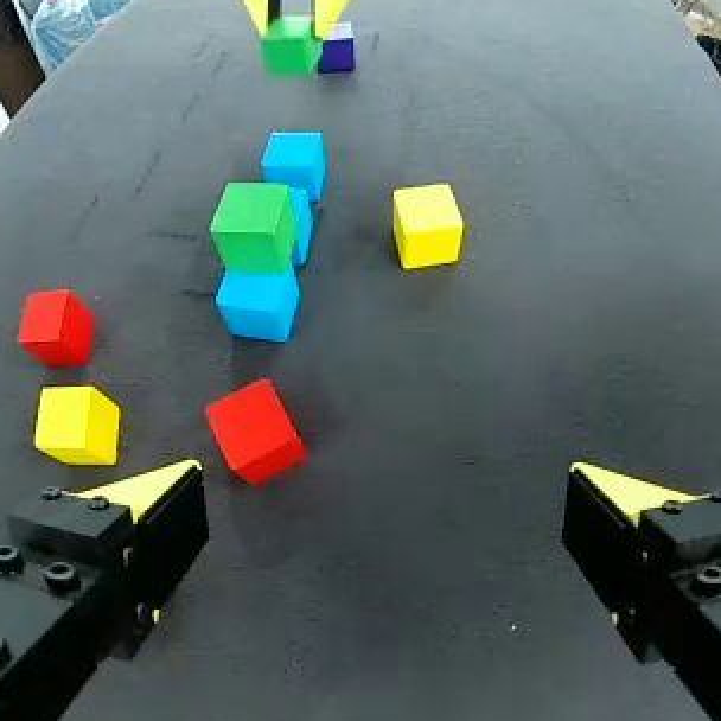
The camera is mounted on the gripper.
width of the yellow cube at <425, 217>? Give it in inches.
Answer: 1.4
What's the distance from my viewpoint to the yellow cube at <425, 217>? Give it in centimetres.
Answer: 24.6
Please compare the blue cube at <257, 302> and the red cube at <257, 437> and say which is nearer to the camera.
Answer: red cube
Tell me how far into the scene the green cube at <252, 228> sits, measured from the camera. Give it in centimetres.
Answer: 20.6
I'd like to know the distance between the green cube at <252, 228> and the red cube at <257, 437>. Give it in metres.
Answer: 0.086
